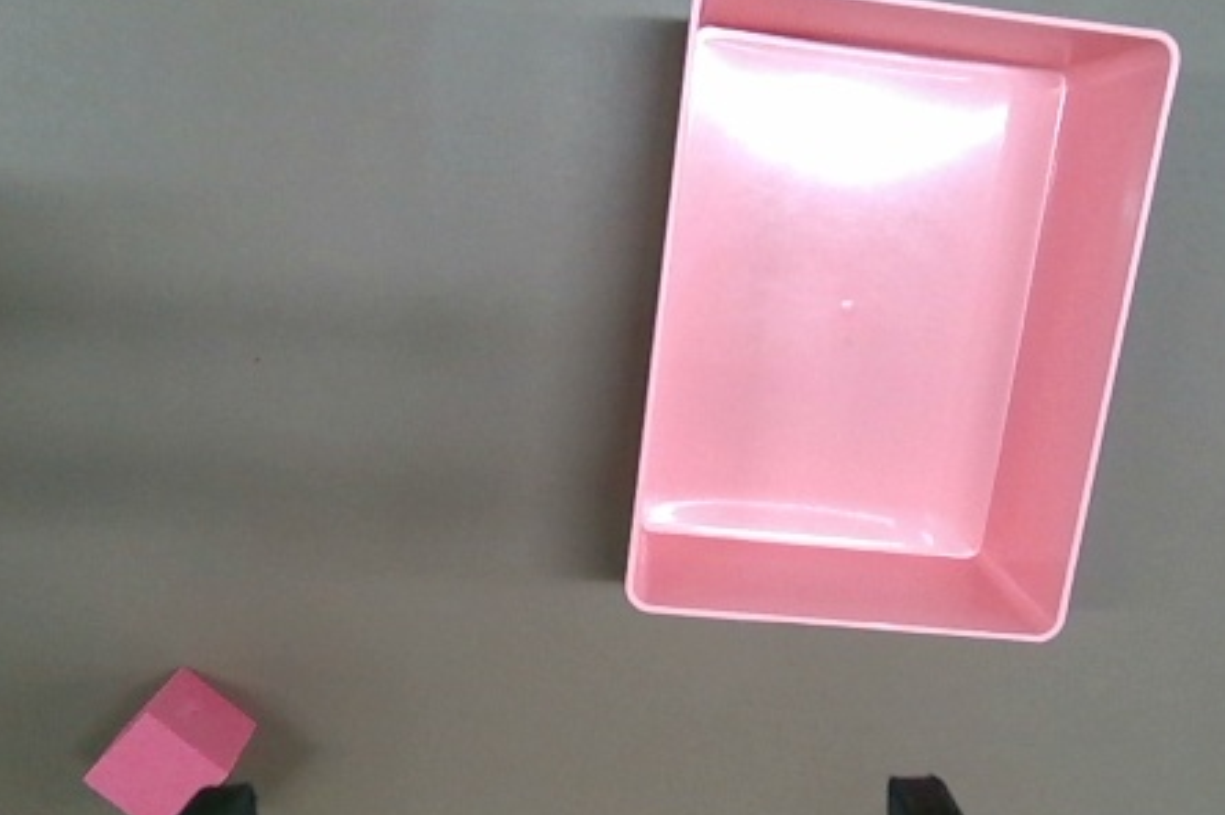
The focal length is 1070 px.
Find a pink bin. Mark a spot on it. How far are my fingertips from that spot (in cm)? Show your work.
Where the fingertips would meet: at (574, 794), depth ≈ 16.4 cm
Pink bin: at (909, 196), depth ≈ 62.1 cm
Forward = object depth − fingertip depth = 62.1 − 16.4 = 45.7 cm
Right of the fingertips ≈ 16.6 cm
Down from the fingertips ≈ -18.2 cm
Distance = √(forward² + right² + down²) = √(45.7² + 16.6² + (-18.2)²) = 51.9 cm
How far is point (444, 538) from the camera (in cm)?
65.5
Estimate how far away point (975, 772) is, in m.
0.714
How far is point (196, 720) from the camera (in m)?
0.636
